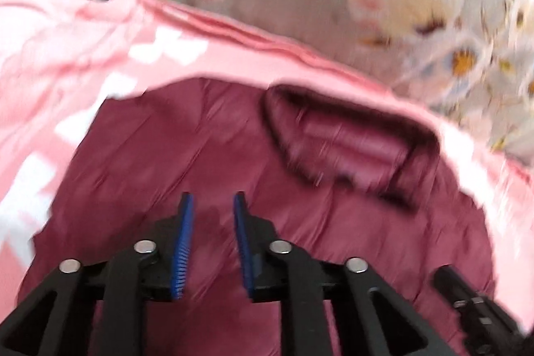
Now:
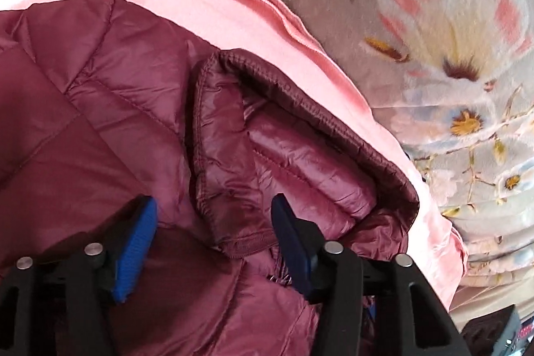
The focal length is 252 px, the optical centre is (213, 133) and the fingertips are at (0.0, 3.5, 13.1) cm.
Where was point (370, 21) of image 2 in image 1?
[354, 29]
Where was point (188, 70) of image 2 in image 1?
[257, 104]
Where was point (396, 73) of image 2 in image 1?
[389, 54]
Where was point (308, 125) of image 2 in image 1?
[337, 111]
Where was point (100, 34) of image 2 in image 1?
[202, 98]
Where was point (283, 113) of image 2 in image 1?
[320, 110]
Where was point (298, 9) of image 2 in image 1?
[307, 41]
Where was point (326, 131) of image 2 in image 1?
[347, 111]
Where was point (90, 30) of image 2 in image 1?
[195, 97]
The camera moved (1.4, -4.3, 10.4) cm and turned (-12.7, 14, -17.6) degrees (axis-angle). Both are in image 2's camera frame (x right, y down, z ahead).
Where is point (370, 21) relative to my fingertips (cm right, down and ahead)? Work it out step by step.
Match in image 1: (354, 29)
Lens distortion: too large to triangulate
Depth ≈ 19.6 cm
Right of the camera ≈ 15.6 cm
Down from the camera ≈ -11.2 cm
From the fingertips = (right, down, depth) - fingertips = (15.6, -11.2, 19.6) - (0.0, 3.5, 13.1) = (15.6, -14.7, 6.5) cm
Between the fingers? no
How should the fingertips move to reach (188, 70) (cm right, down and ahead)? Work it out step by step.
Match in image 1: (257, 104)
Lens distortion: small
With the camera's turn undone = (257, 104) rotated by (12.7, -14, 17.6) degrees = (212, 52)
Parallax in x = 212 - 188 = 24 px
Pixels from centre = 212 - 213 = -1 px
Depth = (focal length × move right - pixels from centre × move ahead) / parallax = (252 × 1.4 - (-1) × 10.4) / 24 = (352.8 - (-10.4)) / 24 = 363.2 / 24 = 15.1 cm
Right of the camera ≈ -1.6 cm
Down from the camera ≈ -3.9 cm
From the fingertips = (right, down, depth) - fingertips = (-1.6, -3.9, 15.1) - (0.0, 3.5, 13.1) = (-1.6, -7.4, 2.0) cm
Between the fingers? no
